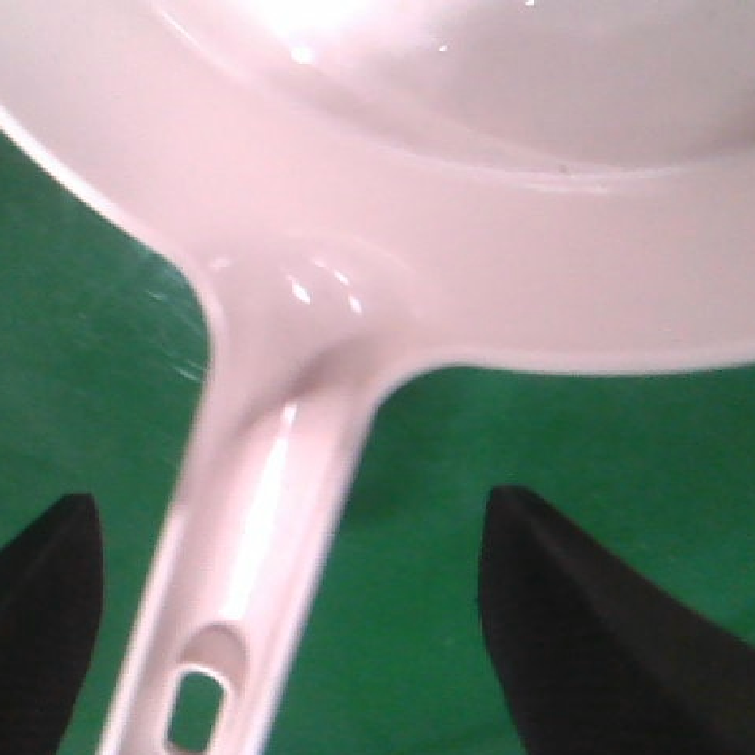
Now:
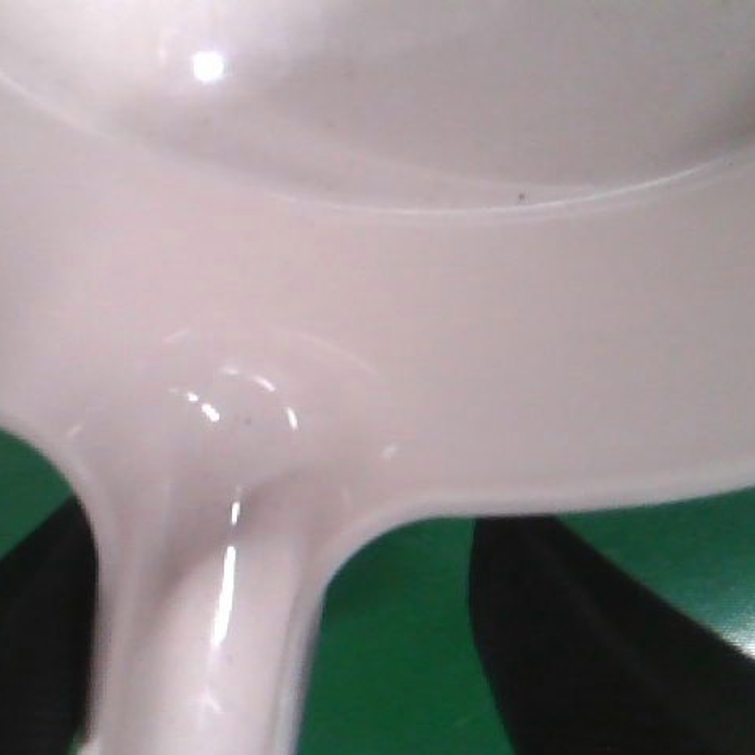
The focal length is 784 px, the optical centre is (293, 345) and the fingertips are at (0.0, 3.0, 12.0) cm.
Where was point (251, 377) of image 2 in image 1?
[333, 271]
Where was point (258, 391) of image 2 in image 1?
[335, 282]
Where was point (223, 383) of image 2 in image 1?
[312, 271]
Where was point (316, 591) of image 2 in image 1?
[359, 416]
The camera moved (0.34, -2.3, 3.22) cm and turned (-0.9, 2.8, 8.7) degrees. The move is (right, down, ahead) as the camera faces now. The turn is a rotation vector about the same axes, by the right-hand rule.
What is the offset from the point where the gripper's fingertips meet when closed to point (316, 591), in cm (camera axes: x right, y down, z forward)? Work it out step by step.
In image 1: (359, 416)
Lens distortion: small
With the camera's turn undone = (359, 416) rotated by (0.9, -2.8, -8.7) degrees = (330, 396)
Disparity in y = 396 - 591 = -195 px
Pixels from centre = 396 - 345 = 51 px
Depth = (focal length * move down - pixels from centre * move ahead) / disparity = (784 * (-2.3) - 51 * 3.22) / (-195) = (-1803.2 - 164.22) / (-195) = -1967.42 / (-195) = 10.1 cm
Right of the camera = (x - centre x) * depth / focal length = (316 - 293) * 10.1 / 784 = 0.3 cm
Down from the camera = (y - centre y) * depth / focal length = (591 - 345) * 10.1 / 784 = 3.2 cm
Offset = (right, down, depth) - fingertips = (0.3, 3.2, 10.1) - (0.0, 3.0, 12.0) = (0.3, 0.2, -1.9) cm
Between the fingers? yes
